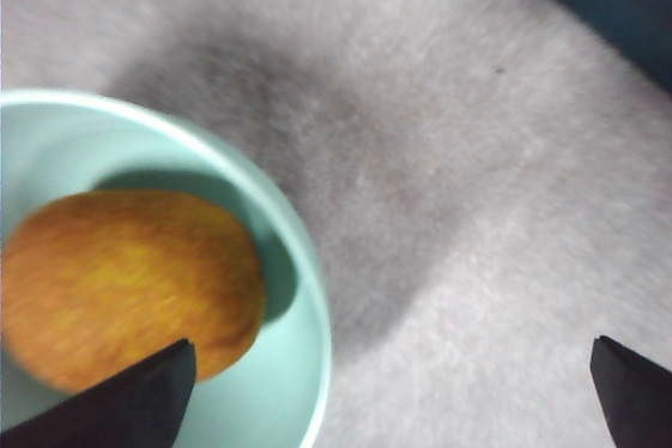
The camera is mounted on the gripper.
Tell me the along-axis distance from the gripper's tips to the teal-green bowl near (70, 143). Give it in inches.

1.9 inches.

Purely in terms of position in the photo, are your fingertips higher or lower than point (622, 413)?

Higher.

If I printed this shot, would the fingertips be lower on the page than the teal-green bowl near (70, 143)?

Yes.

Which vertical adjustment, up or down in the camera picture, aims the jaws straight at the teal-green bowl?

Up.

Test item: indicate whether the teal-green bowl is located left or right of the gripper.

Left.

